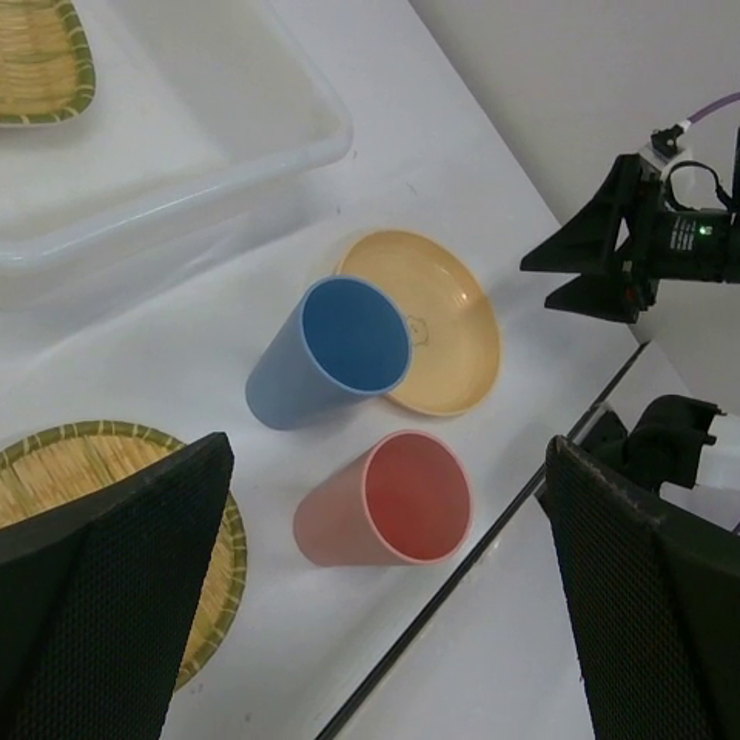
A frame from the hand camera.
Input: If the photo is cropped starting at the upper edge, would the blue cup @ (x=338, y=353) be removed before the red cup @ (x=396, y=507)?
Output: yes
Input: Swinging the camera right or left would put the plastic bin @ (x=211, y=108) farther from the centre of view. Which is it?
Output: right
